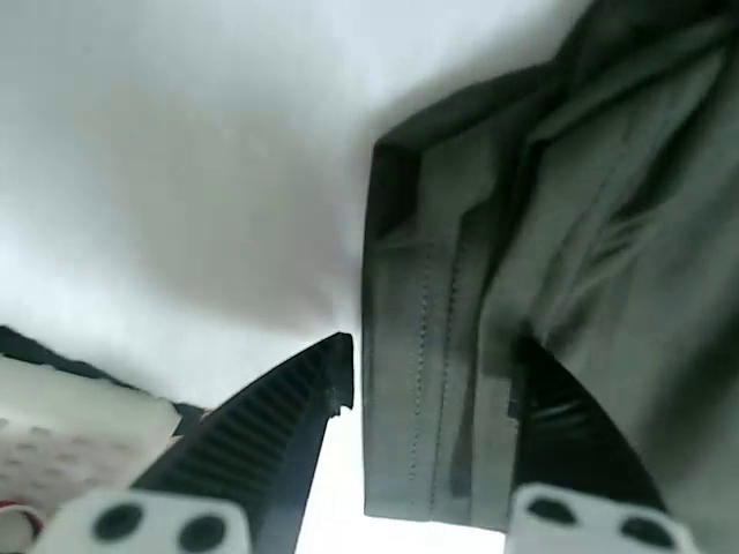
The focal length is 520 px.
Operator: Give me the range from the camera to the point at (101,528). Report lengths in centimeters. Digits only.
Robot: 7.0
Operator: Give me the range from the camera to the point at (71,532). Report lengths in centimeters. Digits only.
Robot: 6.9
Operator: Give me the range from the camera to the point at (485,360). Report lengths in centimeters. Digits only.
Robot: 11.8
